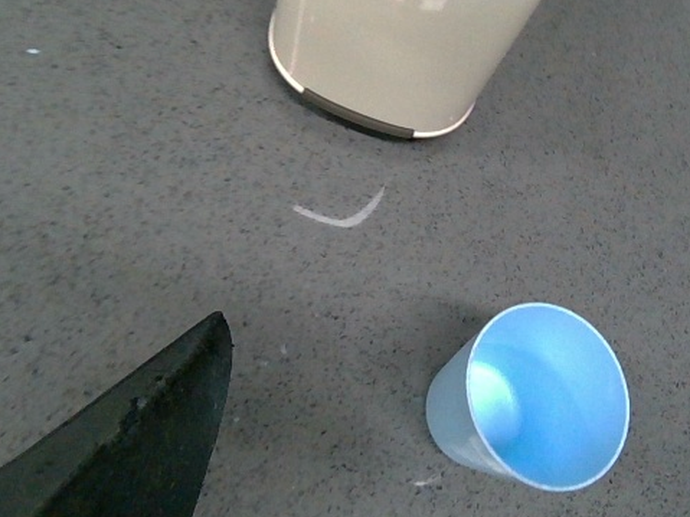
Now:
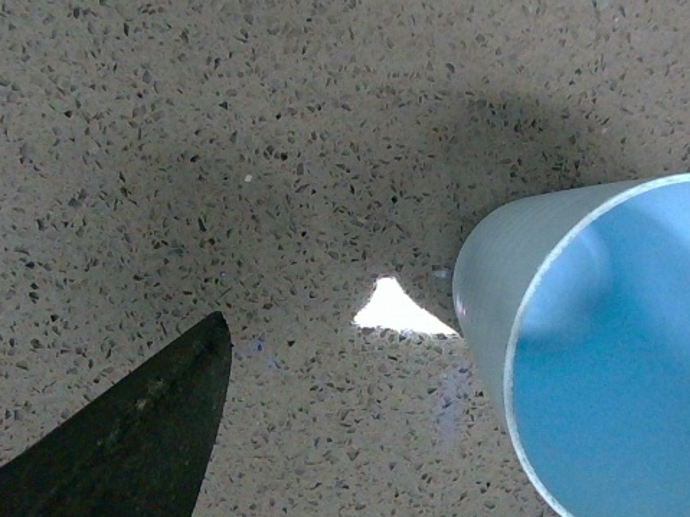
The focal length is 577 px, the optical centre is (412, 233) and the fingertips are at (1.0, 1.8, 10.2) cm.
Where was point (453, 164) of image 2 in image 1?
[428, 335]
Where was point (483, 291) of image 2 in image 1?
[445, 398]
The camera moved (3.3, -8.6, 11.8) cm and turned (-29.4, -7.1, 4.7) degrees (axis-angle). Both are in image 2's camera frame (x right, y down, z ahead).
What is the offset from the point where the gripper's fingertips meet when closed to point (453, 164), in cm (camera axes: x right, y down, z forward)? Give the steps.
Match in image 1: (428, 335)
Lens distortion: small
Without the rotation = (428, 335) rotated by (29.4, 7.1, -4.7) degrees = (500, 24)
Disparity in y = 24 - 164 = -140 px
Pixels from centre = 24 - 233 = -209 px
Depth = (focal length * move down - pixels from centre * move ahead) / disparity = (577 * (-8.6) - (-209) * 11.8) / (-140) = (-4962.2 - (-2466.2)) / (-140) = -2496 / (-140) = 17.8 cm
Right of the camera = (x - centre x) * depth / focal length = (453 - 412) * 17.8 / 577 = 1.3 cm
Down from the camera = (y - centre y) * depth / focal length = (164 - 233) * 17.8 / 577 = -2.1 cm
Offset = (right, down, depth) - fingertips = (1.3, -2.1, 17.8) - (1.0, 1.8, 10.2) = (0.3, -3.9, 7.6) cm
If I closed now, would that point be between the fingertips? no
